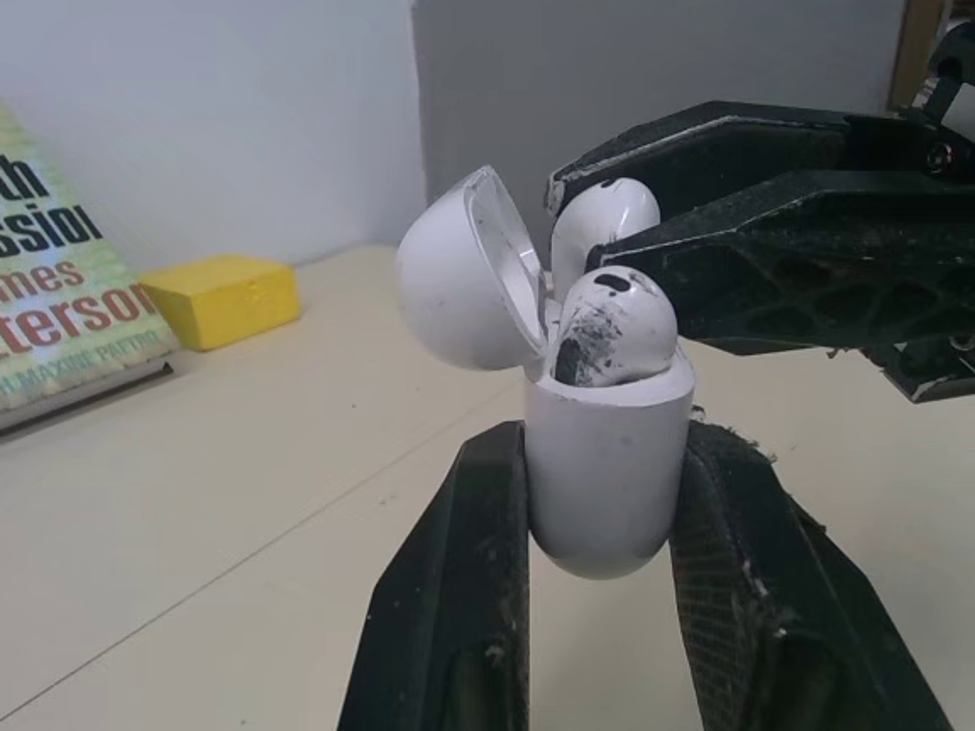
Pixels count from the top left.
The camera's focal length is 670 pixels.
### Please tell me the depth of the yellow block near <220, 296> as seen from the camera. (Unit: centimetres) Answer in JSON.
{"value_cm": 52.8}

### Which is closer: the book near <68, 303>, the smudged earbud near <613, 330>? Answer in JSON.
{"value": "smudged earbud"}

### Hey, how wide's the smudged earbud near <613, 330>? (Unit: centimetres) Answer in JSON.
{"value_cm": 1.3}

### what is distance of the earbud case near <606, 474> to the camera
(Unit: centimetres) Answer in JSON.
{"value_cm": 7.5}

